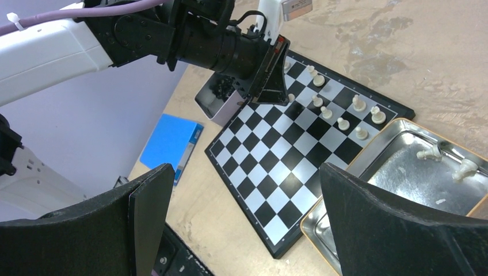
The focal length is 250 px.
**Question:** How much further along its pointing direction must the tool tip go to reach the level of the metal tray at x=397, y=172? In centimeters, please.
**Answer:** About 8.8 centimeters.

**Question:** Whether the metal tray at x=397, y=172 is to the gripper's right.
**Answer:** Yes

